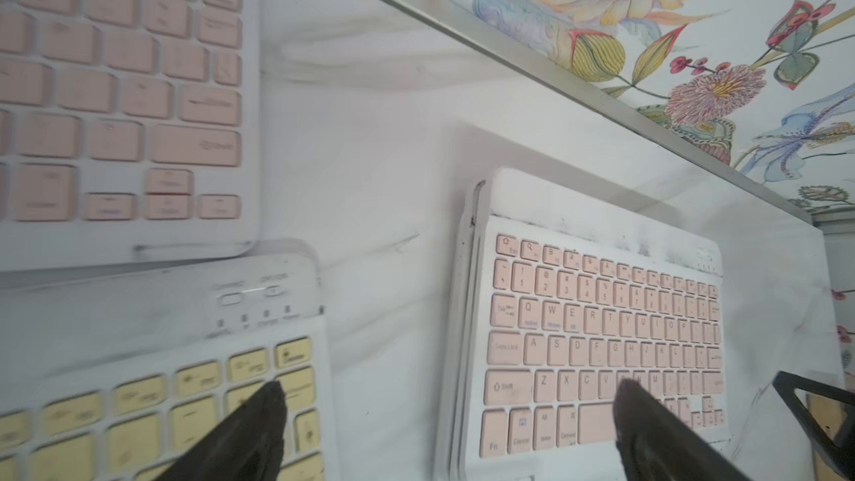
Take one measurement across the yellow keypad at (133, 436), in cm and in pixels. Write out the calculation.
Actual span ≈ 1.5 cm
Edge pixels: (129, 421), (141, 465)
Span in pixels = √((141 − 129)² + (465 − 421)²) = 46 px
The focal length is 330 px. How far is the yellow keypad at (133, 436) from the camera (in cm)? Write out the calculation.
Depth = focal length × actual span / span in pixels = 330 × 1.5 / 46 = 10.8 cm
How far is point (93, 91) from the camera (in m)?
0.12
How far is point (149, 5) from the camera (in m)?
0.14
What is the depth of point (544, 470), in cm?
17.1
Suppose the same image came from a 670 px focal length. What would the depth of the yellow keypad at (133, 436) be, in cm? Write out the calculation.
Depth = focal length × actual span / span in pixels = 670 × 1.5 / 46 = 21.8 cm
